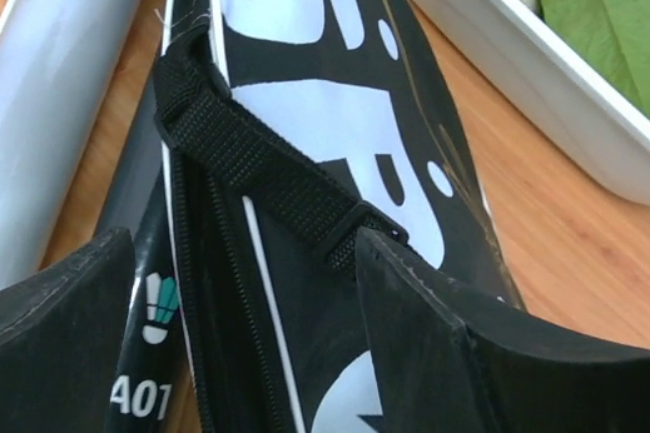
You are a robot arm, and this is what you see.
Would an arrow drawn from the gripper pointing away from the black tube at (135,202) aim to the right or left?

Right

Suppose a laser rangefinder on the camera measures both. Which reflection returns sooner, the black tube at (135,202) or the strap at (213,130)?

The strap

